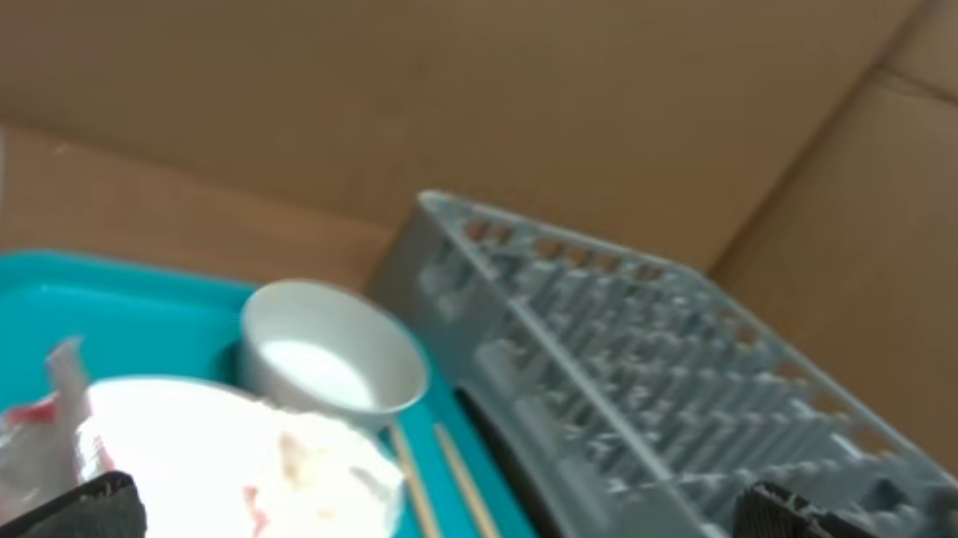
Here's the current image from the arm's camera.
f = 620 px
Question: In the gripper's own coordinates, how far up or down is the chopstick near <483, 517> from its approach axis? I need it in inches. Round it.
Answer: down: 9

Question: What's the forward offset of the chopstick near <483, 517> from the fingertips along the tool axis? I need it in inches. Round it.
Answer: 8

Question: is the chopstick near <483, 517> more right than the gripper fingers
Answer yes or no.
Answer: yes

